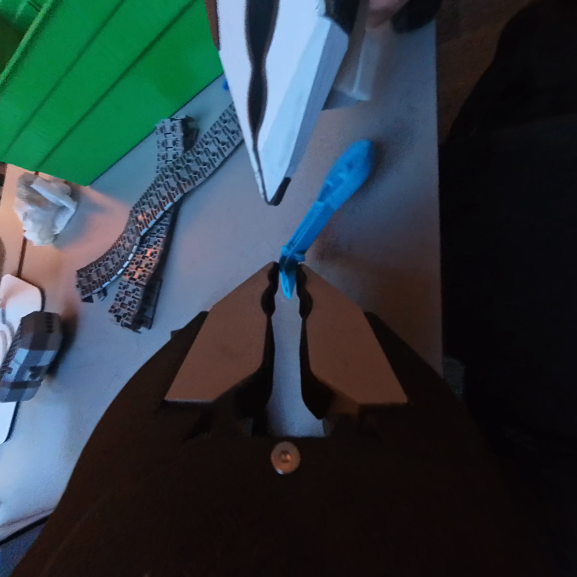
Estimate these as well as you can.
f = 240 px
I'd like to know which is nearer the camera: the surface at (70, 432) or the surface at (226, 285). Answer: the surface at (226, 285)
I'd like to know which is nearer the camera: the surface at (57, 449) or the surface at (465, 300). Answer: the surface at (465, 300)
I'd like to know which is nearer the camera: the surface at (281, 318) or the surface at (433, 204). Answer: the surface at (433, 204)
